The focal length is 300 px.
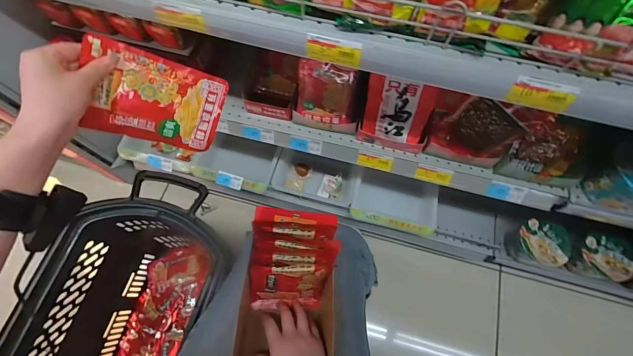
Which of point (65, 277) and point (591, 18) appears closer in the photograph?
point (591, 18)

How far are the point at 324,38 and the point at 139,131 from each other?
281mm

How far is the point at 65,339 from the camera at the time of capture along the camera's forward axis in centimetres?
67.6

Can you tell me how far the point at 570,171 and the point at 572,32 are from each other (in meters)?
0.397

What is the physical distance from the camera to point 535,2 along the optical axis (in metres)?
0.365

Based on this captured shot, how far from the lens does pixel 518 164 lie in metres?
0.644

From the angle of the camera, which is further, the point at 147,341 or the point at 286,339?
the point at 147,341

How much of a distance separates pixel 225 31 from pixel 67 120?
9.96 inches

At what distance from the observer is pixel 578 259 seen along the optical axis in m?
0.782

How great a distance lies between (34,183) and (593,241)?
1130 millimetres

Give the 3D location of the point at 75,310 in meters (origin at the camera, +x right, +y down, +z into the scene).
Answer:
(-0.559, 0.307, 0.692)

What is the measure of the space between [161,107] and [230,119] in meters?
0.352

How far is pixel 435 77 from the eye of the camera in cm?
47.8

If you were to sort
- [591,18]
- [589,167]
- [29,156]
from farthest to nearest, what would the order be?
[589,167], [591,18], [29,156]

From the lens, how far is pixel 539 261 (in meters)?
0.767

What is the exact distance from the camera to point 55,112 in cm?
28.6

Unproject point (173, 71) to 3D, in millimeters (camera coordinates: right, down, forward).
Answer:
(-180, -135, 376)

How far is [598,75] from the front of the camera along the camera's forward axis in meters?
0.388

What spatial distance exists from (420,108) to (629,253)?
694 millimetres

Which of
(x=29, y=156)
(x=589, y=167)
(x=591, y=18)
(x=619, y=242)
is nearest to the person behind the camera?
(x=29, y=156)

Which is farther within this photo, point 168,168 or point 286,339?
point 168,168

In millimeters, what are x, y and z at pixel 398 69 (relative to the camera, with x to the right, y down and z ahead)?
(132, -176, 482)

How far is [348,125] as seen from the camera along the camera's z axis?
67.8 cm
